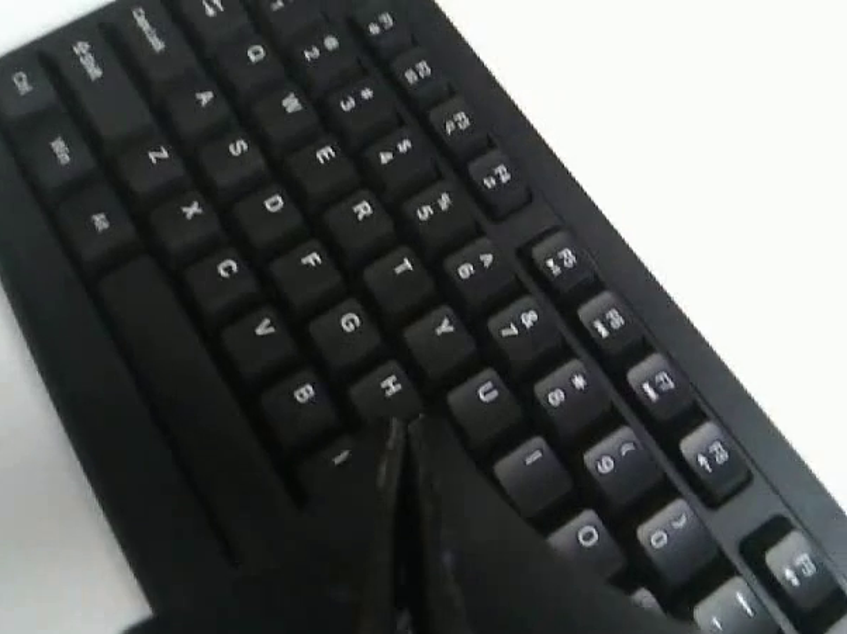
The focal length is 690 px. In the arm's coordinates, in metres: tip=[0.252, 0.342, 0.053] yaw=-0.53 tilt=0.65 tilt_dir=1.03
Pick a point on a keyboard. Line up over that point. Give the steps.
Keyboard: at (279, 225)
Going straight down, the gripper lands at: (397, 507)
Gap right in the image ≈ -0.032 m
Gap up in the image ≈ 0.070 m
Image right, in the arm's axes = (cos(yaw), sin(yaw)) = (cos(-0.53), sin(-0.53)) = (0.863, -0.506)
Image up, in the arm's axes = (-sin(yaw), cos(yaw)) = (0.506, 0.863)
Move = gap right * image right + gap up * image up = -0.032 * (0.863, -0.506) + 0.070 * (0.506, 0.863) = (0.008, 0.077) m
Goal = tip + move = (0.252, 0.342) + (0.008, 0.077) = (0.260, 0.419) m
Length of the move = sqrt(0.008^2 + 0.077^2) = 0.077 m
Lined up already (within 0.02 m)? 0.077 >= 0.02, so no
